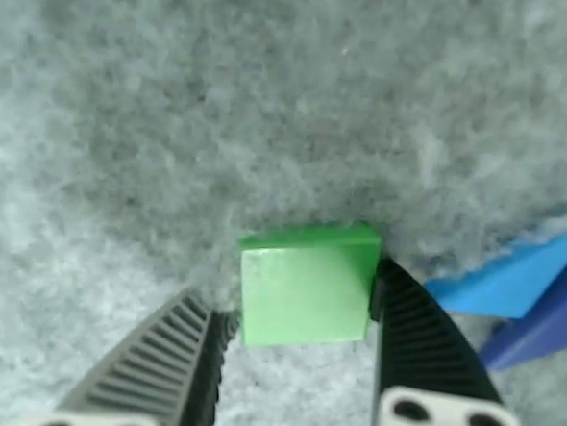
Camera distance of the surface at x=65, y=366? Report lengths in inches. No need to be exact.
5 in.
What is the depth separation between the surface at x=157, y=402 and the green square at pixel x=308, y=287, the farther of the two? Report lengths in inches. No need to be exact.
1 in.
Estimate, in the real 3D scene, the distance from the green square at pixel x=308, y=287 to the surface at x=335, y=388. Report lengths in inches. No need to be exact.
2 in.
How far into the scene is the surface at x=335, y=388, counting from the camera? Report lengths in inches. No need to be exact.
5 in.
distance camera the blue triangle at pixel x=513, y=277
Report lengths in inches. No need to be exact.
4 in.
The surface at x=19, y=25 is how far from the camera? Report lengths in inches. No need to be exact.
3 in.
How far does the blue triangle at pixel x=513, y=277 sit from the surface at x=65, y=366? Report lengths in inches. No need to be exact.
5 in.
